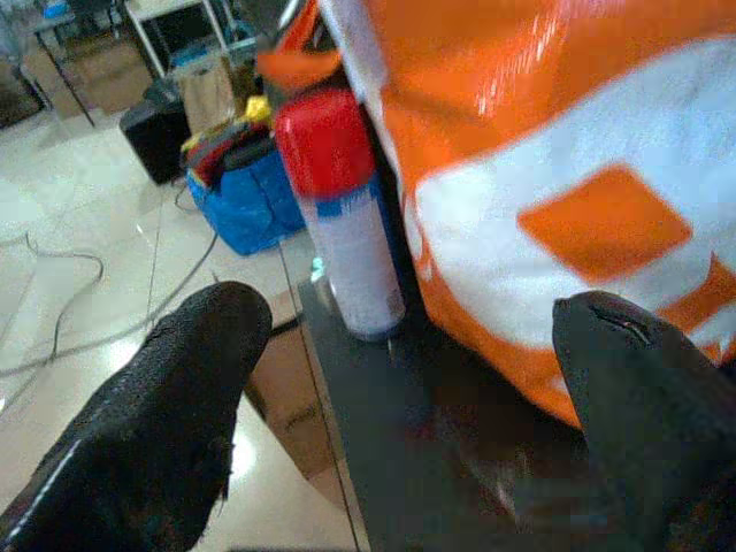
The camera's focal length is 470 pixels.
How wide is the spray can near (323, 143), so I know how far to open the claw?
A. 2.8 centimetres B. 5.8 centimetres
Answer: B.
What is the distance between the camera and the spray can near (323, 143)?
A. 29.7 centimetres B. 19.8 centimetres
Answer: A.
